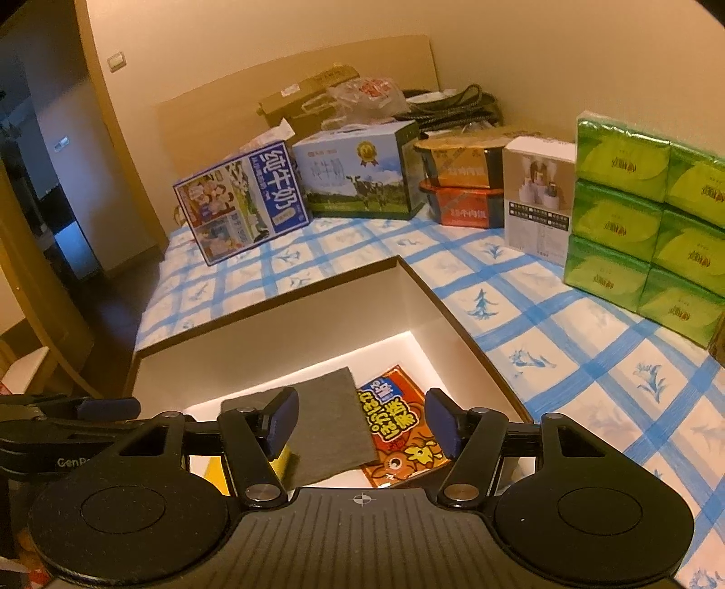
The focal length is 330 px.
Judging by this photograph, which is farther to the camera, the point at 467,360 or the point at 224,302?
the point at 224,302

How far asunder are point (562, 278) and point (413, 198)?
385 millimetres

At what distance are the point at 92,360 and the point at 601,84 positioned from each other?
2707mm

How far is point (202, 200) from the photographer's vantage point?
0.685m

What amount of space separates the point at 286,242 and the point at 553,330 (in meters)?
0.595

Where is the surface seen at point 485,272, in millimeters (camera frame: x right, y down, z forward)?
(198, -65, 515)

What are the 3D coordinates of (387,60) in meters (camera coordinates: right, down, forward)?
(0.122, -1.210, 1.285)

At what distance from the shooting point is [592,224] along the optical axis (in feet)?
1.223

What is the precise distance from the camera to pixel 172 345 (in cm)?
35.7

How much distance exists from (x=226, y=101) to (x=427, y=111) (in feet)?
2.781

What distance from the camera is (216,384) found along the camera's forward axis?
1.330ft

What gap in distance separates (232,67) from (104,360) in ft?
5.577

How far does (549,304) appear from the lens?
1.404 feet

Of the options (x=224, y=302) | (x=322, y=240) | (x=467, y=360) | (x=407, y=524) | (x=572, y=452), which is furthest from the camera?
(x=322, y=240)

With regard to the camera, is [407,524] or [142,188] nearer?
[407,524]

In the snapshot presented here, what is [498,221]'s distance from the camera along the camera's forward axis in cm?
60.6

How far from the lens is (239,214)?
2.419 feet

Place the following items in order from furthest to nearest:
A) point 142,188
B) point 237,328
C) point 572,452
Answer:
point 142,188
point 237,328
point 572,452

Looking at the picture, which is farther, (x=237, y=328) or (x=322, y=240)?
(x=322, y=240)

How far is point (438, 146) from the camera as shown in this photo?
1.852 feet

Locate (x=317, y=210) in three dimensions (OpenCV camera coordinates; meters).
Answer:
(-0.112, -0.258, 0.825)

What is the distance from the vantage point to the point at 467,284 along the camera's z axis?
0.502 metres

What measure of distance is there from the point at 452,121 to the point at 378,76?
544mm
